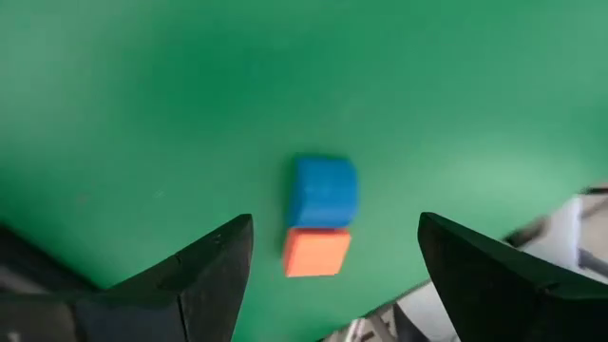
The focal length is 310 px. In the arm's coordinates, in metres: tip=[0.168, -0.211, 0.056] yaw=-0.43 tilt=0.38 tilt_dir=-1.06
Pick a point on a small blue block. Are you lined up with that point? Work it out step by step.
Small blue block: pixel (324, 195)
Where the gripper would land: (286, 145)
Error right in the image ≈ 0.014 m
Error up in the image ≈ -0.020 m
Image right, in the arm's axes = (cos(yaw), sin(yaw)) = (cos(-0.43), sin(-0.43)) = (0.909, -0.417)
Image up, in the arm's axes = (-sin(yaw), cos(yaw)) = (0.417, 0.909)
Move = error right * image right + error up * image up = 0.014 * (0.909, -0.417) + (-0.020) * (0.417, 0.909) = (0.004, -0.024) m
Goal = tip + move = (0.168, -0.211) + (0.004, -0.024) = (0.172, -0.235) m
Length of the move = sqrt(0.004^2 + (-0.024)^2) = 0.024 m
Lined up (within 0.02 m)? 0.024 >= 0.02, so no
